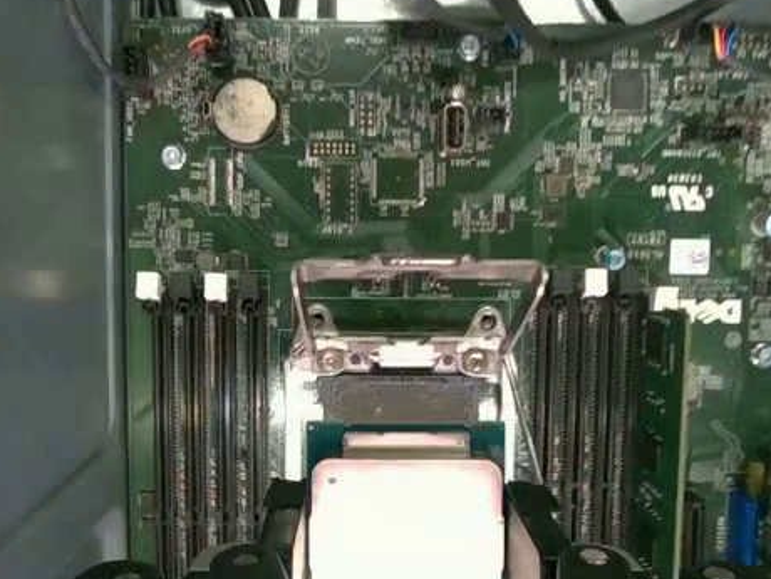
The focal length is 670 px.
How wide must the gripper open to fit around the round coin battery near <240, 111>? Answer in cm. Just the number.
2.1
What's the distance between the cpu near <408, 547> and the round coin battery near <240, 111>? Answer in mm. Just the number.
136
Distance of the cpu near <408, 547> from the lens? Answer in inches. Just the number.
5.6
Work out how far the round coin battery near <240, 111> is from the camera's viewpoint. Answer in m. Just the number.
0.209
